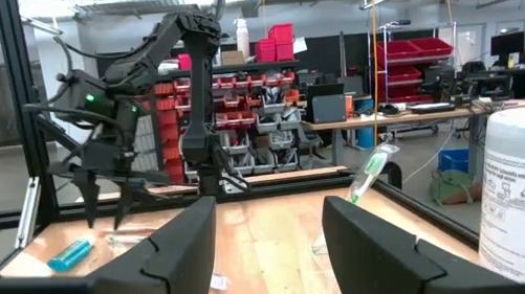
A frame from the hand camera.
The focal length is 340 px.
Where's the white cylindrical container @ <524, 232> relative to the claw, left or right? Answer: right
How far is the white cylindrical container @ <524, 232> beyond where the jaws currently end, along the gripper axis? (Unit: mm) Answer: 138
